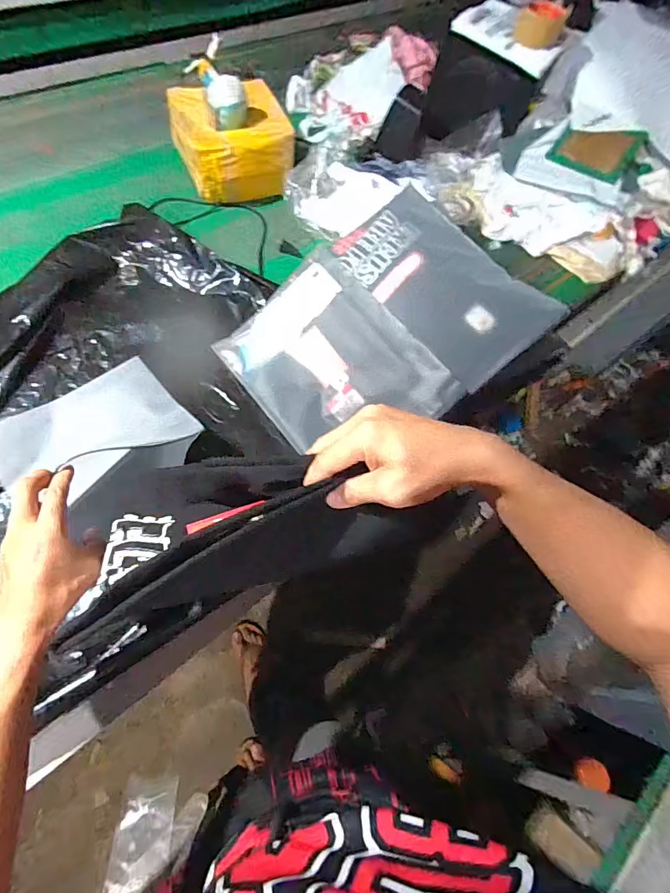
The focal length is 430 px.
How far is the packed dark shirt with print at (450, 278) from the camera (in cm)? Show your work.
Edge pixels: (380, 209), (519, 355)
Real size ≈ 30.2 cm
Apparent size = sqrt((519 - 380)^2 + (355 - 209)^2) = 202 px
Distance = focal length * real size / apparent size = 430 * 30.2 / 202 = 64.3 cm
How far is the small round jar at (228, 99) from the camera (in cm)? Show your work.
Edge pixels: (226, 73), (226, 130)
Real size ≈ 11.0 cm
Apparent size = 130 - 73 = 57 px
Distance = focal length * real size / apparent size = 430 * 11.0 / 57 = 83.0 cm
